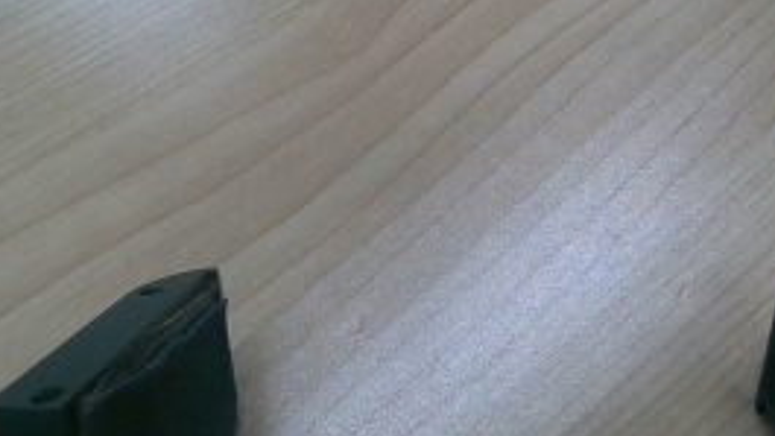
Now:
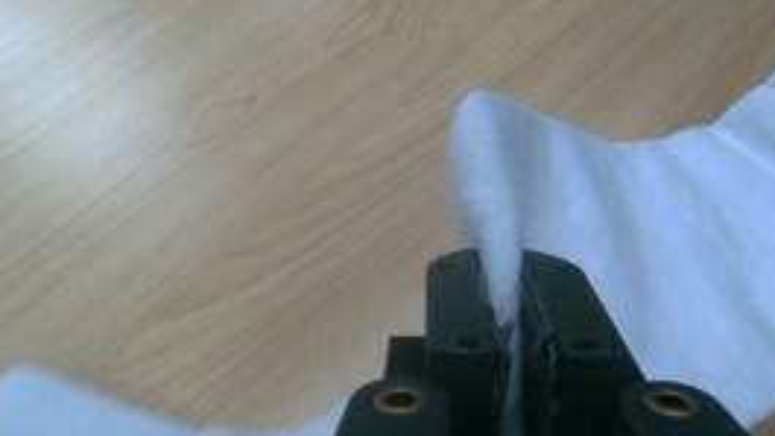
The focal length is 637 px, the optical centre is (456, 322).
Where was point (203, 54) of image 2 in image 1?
out of view
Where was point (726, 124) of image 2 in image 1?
out of view
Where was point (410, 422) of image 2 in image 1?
on the gripper
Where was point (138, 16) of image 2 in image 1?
out of view
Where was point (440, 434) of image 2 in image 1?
on the gripper
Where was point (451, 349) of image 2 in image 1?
on the gripper
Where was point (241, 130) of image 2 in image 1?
out of view
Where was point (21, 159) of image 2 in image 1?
out of view
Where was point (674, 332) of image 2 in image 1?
out of view
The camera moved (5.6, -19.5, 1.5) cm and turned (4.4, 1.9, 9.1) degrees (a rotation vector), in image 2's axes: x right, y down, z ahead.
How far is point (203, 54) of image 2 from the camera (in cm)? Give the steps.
Match in image 1: out of view, so can't triangulate
Depth by eye ≈ 26.2 cm
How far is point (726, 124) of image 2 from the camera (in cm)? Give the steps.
Match in image 1: out of view, so can't triangulate
Depth by eye ≈ 20.5 cm
